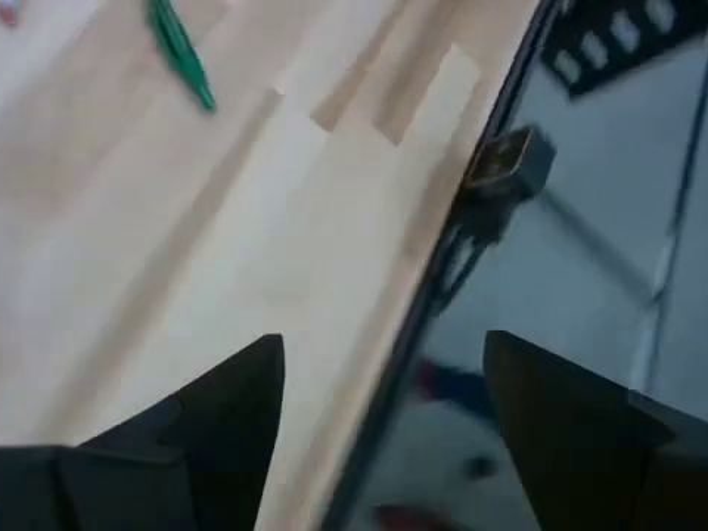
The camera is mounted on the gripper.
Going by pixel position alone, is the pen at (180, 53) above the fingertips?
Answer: Yes.
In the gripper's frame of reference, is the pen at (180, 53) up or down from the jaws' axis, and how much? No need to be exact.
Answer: Move the gripper 8 cm up.
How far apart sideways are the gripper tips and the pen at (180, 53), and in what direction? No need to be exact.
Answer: It comes to 9 cm left.
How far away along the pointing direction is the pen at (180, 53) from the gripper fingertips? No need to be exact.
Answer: Roughly 18 cm.
